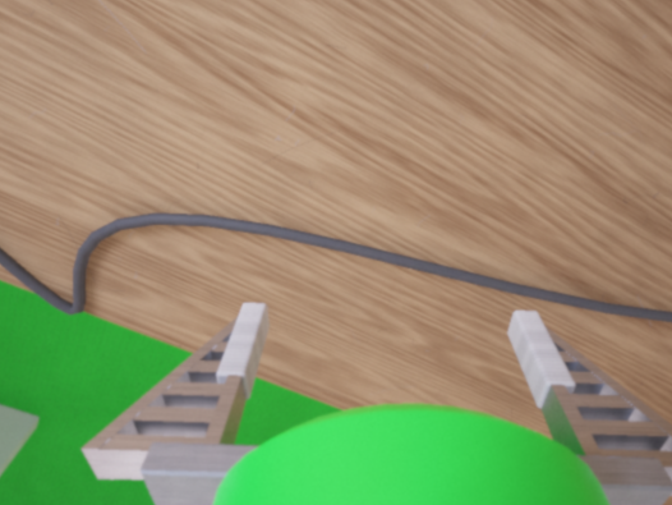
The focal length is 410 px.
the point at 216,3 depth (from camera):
166 mm.
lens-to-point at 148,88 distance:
187 mm.
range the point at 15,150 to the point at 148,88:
80 mm.
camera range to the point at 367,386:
292 mm.
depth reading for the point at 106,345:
1454 mm.
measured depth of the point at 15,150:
209 mm.
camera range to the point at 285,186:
210 mm.
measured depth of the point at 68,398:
1628 mm.
